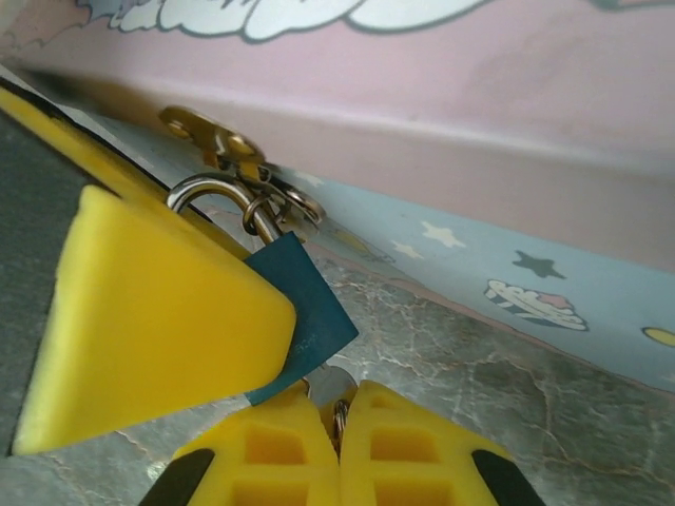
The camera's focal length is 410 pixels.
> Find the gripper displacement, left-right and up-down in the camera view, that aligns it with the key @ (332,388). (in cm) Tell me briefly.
Jog 0.2 cm left and 0.9 cm up.
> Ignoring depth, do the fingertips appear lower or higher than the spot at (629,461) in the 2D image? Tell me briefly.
In the 2D image, the fingertips appear higher than the spot at (629,461).
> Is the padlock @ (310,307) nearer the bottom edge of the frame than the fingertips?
No.
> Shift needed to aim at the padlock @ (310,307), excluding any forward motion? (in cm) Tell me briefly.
Correction is 0.6 cm left and 3.0 cm up.
